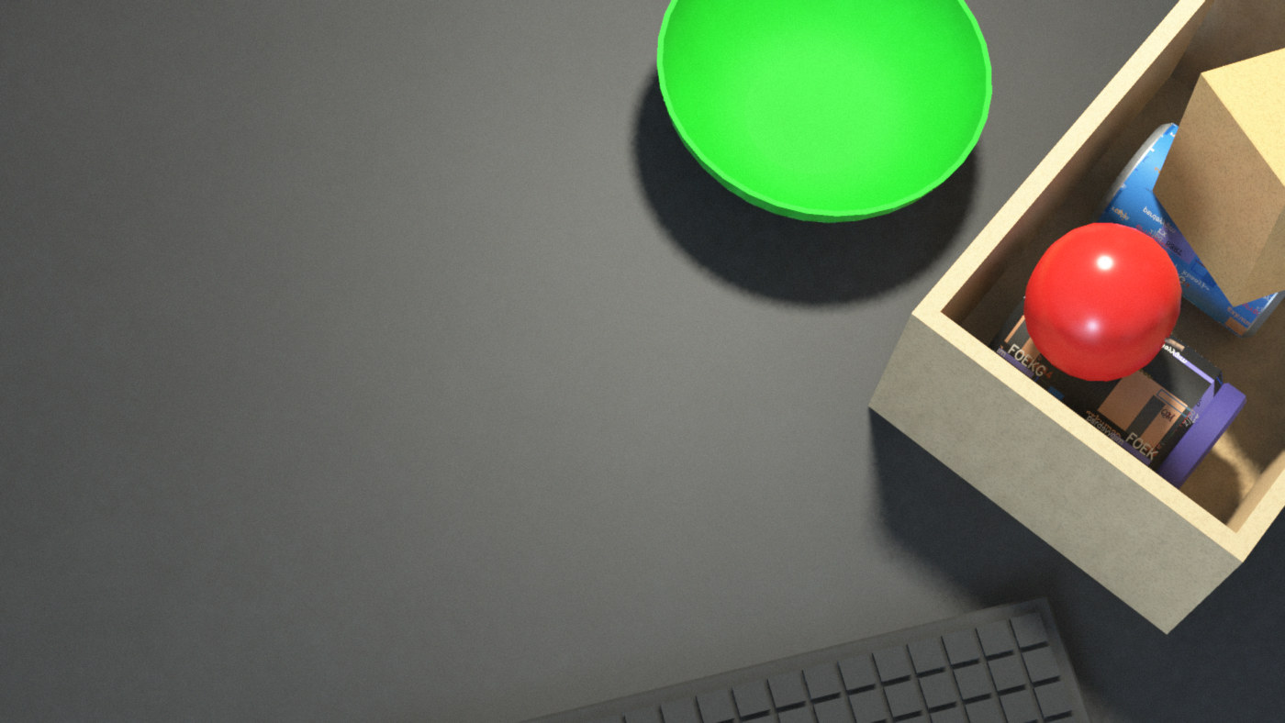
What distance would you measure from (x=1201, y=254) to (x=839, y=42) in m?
0.256

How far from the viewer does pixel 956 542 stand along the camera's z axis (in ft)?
3.844

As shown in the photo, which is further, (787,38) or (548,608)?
(787,38)

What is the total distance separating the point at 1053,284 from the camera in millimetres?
1075

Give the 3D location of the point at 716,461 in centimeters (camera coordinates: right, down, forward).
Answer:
(4.0, 5.4, 117.9)

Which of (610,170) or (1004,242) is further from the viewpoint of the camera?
(610,170)

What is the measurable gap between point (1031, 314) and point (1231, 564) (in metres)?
0.156

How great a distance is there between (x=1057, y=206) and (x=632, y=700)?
38.2 cm

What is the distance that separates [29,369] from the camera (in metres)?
1.166

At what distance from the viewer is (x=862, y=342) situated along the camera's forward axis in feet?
3.986

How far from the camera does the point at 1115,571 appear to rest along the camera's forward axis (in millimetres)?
1147

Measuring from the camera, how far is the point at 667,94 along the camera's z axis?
3.937ft

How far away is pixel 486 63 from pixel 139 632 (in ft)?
1.261

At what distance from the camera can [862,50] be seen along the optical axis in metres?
1.283

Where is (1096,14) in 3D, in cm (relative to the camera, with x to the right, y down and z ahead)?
(27.4, -20.9, 131.7)

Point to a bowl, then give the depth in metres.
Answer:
(825, 98), 1.272 metres

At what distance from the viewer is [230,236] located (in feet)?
3.963
